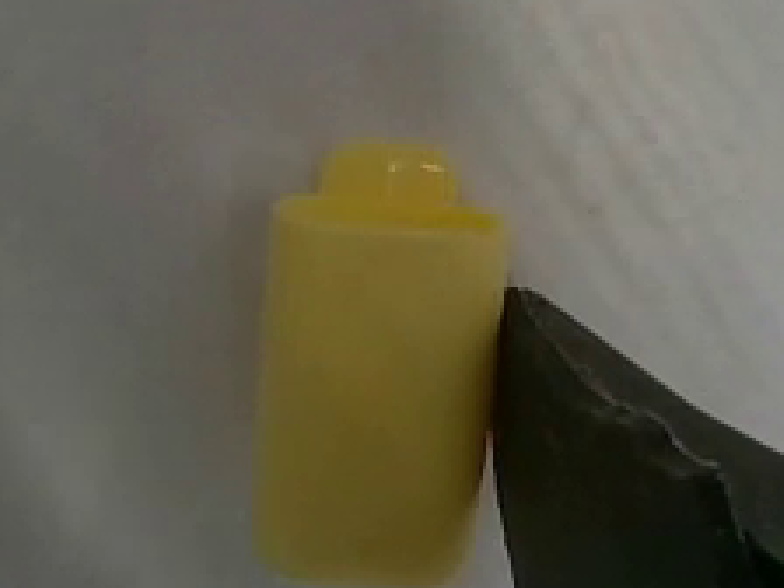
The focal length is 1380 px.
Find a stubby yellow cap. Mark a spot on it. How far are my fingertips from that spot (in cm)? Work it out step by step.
Where the fingertips would meet: at (195, 318), depth ≈ 14.9 cm
Stubby yellow cap: at (376, 390), depth ≈ 13.6 cm
Ahead = object depth - fingertip depth = 13.6 - 14.9 = -1.3 cm
Right of the fingertips ≈ 1.8 cm
Down from the fingertips ≈ 0.6 cm
Total distance = sqrt(ahead^2 + right^2 + down^2) = sqrt((-1.3)^2 + 1.8^2 + 0.6^2) = 2.3 cm
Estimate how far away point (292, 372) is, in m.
0.138
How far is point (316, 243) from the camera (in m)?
0.135
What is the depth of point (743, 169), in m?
0.147
